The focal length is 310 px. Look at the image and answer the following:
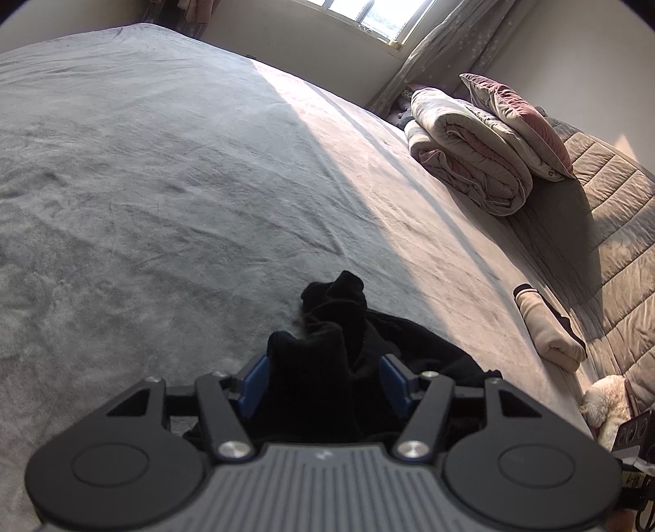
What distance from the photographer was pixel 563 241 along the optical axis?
0.852 metres

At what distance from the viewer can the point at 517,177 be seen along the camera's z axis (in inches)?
37.39

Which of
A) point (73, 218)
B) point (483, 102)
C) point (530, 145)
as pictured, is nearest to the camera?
point (73, 218)

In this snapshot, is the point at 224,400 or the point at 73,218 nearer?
the point at 224,400

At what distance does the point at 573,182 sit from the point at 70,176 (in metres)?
1.480

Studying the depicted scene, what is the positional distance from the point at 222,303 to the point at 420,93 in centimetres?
141.1

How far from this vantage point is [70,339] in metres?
0.139

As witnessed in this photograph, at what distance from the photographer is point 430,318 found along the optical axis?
35.3cm

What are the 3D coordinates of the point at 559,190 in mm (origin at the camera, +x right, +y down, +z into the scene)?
(972, -404, 930)

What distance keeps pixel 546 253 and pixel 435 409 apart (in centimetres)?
114.2

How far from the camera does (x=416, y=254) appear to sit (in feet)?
1.483

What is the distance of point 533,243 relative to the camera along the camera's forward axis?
95.1 cm

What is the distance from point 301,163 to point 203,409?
0.462 meters

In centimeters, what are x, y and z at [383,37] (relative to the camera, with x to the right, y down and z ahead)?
(48.8, -200.7, 179.8)

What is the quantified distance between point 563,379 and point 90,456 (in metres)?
0.704

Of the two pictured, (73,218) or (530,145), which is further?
(530,145)

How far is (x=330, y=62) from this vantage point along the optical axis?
1905 mm

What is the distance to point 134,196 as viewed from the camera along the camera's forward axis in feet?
0.801

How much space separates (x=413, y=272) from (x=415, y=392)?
1.057ft

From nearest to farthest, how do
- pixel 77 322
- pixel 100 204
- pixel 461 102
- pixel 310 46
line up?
pixel 77 322 → pixel 100 204 → pixel 461 102 → pixel 310 46

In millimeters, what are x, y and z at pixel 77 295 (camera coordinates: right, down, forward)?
(-166, 5, 159)

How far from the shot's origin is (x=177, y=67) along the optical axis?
1.934ft

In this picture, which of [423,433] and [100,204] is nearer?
[423,433]
